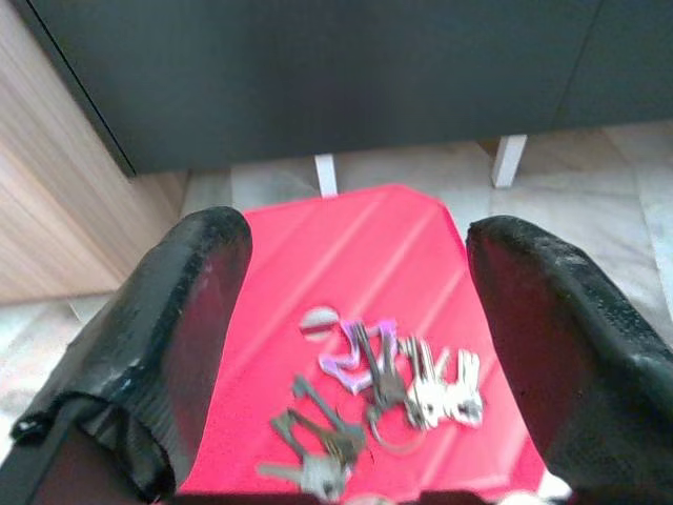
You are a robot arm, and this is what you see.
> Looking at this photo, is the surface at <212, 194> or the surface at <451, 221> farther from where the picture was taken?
the surface at <212, 194>
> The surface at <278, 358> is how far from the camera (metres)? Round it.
0.30 m
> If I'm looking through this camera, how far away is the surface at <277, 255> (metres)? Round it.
0.36 m
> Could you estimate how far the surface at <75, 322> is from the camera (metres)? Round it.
0.89 m
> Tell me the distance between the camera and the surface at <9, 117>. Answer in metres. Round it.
0.52 m
